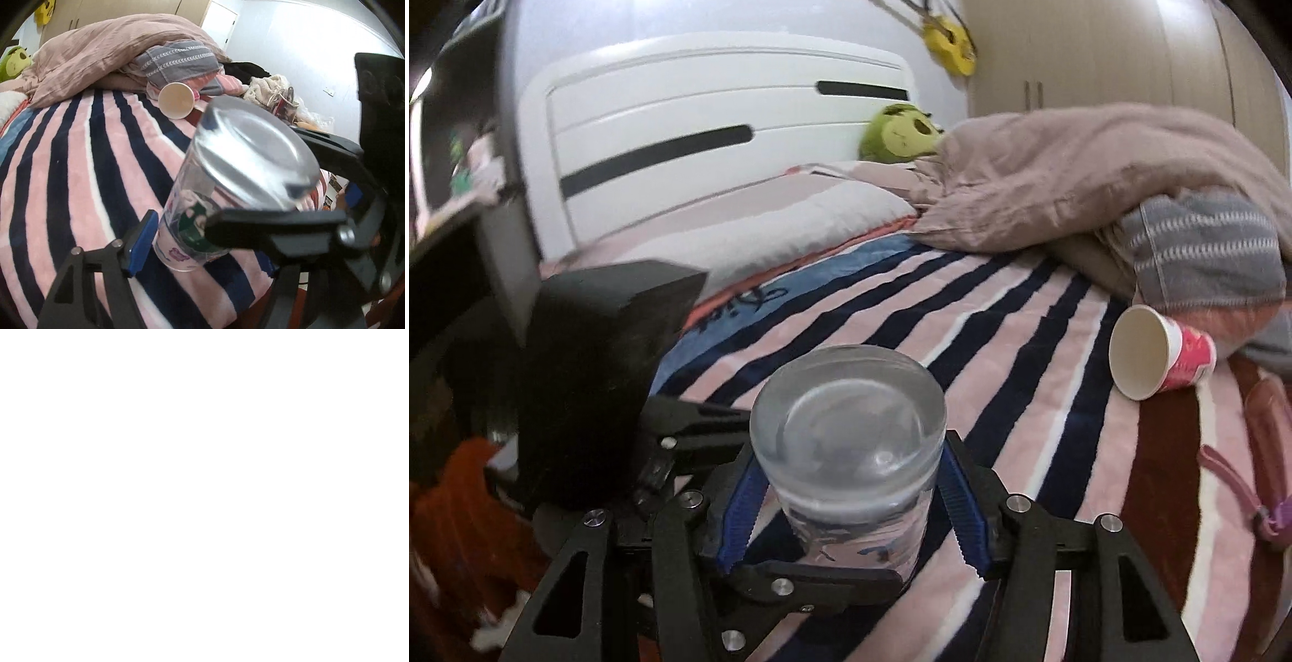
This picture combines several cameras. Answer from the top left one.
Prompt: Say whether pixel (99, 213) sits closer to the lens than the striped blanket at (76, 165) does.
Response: Yes

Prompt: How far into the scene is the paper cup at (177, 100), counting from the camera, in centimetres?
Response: 30.1 cm

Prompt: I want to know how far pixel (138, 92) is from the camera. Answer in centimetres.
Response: 45.4 cm

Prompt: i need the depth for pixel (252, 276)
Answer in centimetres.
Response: 13.9 cm

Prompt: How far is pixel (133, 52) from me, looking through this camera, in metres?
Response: 0.345 m

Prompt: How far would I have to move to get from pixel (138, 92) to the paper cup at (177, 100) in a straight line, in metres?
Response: 0.260 m

